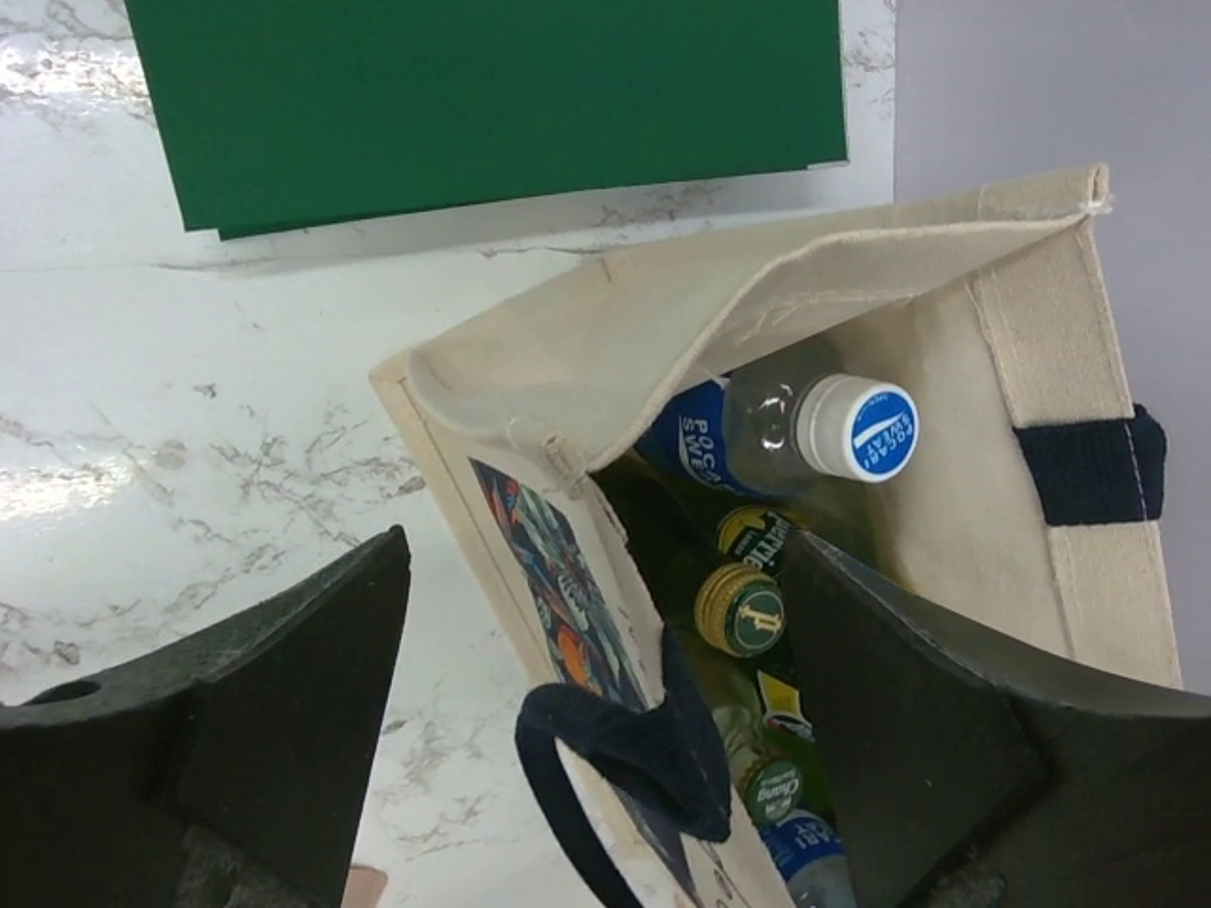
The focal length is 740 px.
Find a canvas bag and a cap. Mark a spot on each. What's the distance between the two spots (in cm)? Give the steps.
Canvas bag: at (965, 297), depth ≈ 19.0 cm
Cap: at (856, 424), depth ≈ 21.1 cm
Offset across the image ≈ 3.9 cm
Depth offset = 21.1 − 19.0 = 2.1 cm
Distance = √(offset across the image² + depth offset²) = √(3.9² + 2.1²) = 4.4 cm
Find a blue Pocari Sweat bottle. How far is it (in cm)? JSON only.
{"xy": [805, 850], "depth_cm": 29.3}
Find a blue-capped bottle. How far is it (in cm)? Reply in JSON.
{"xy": [788, 420], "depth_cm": 23.4}
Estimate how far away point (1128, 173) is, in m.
0.343
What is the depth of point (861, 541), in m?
0.291
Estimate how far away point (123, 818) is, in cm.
6.0
